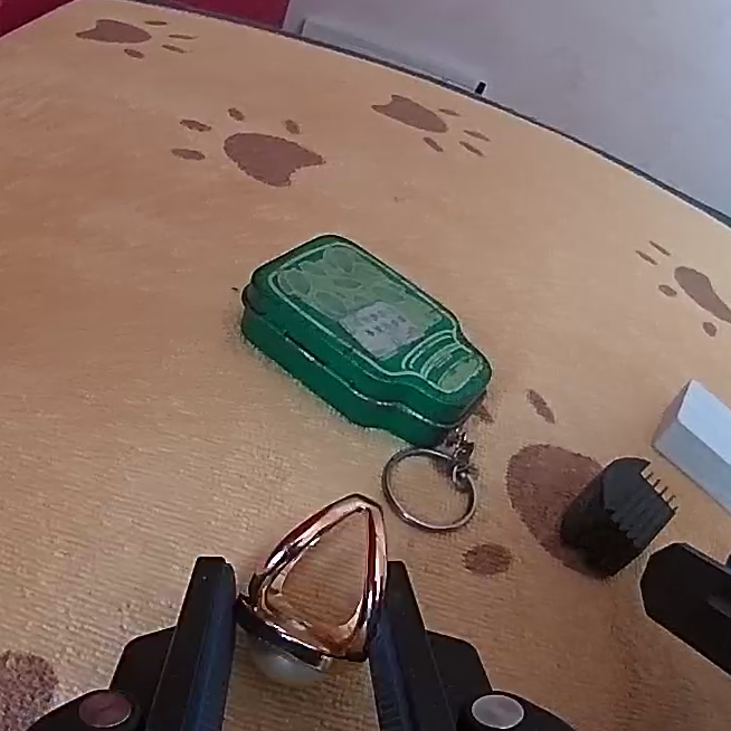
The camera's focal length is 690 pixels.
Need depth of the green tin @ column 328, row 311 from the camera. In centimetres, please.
The camera sees the green tin @ column 328, row 311 at a depth of 17.6 centimetres.

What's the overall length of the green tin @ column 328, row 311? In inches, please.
The physical length of the green tin @ column 328, row 311 comes to roughly 2.6 inches.

